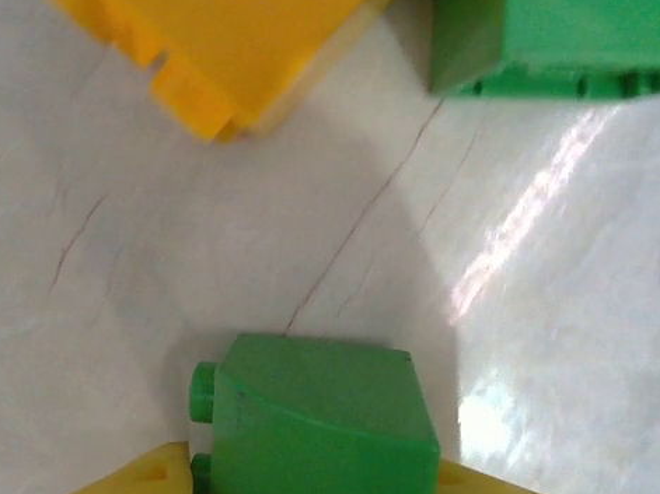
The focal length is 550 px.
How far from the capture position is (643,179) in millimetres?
93

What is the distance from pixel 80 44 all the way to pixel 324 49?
4.6 cm

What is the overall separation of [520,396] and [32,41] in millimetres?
99

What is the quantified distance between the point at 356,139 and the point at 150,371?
0.052 meters

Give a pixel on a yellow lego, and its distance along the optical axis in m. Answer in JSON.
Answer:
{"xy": [227, 14], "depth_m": 0.055}

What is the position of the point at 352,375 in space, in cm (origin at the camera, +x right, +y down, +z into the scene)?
(0.3, 1.9, 8.0)

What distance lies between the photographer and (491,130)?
0.295 feet

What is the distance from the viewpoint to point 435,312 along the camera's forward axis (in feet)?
0.308

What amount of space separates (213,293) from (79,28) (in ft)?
0.152

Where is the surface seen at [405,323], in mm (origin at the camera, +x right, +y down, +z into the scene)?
(13, 13, 94)

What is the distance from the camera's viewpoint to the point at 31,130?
85mm

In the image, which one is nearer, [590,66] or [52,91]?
[590,66]

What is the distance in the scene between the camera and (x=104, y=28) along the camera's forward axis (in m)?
0.066

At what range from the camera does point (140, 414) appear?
0.306ft

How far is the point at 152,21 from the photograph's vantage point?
0.055 meters

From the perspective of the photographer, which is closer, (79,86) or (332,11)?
(332,11)

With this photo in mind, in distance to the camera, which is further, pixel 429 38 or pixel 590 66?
pixel 429 38

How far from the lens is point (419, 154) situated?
0.295 ft

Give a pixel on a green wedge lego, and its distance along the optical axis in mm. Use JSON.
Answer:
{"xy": [318, 469], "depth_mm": 66}
